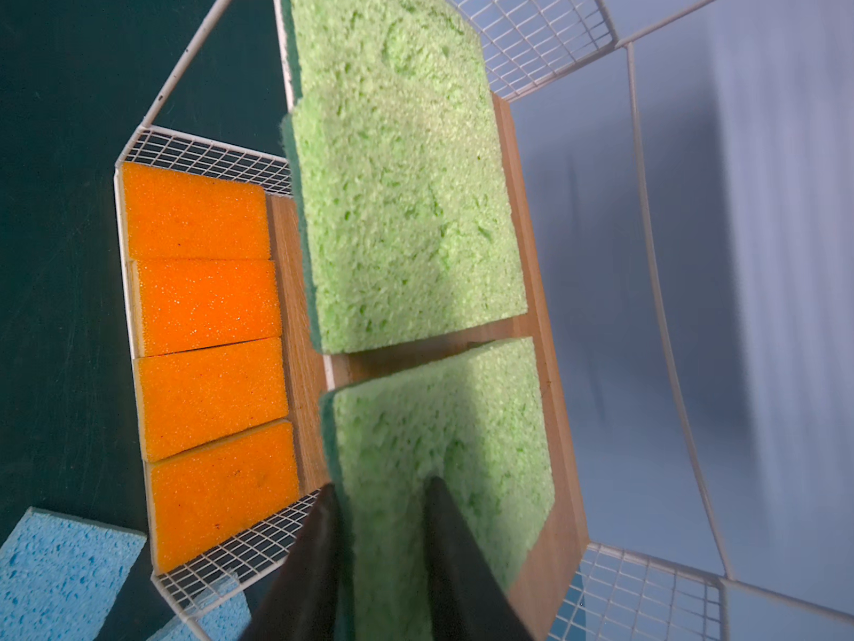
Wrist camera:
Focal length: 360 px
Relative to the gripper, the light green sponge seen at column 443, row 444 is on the right.
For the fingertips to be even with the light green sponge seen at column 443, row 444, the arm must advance 0.015 meters.
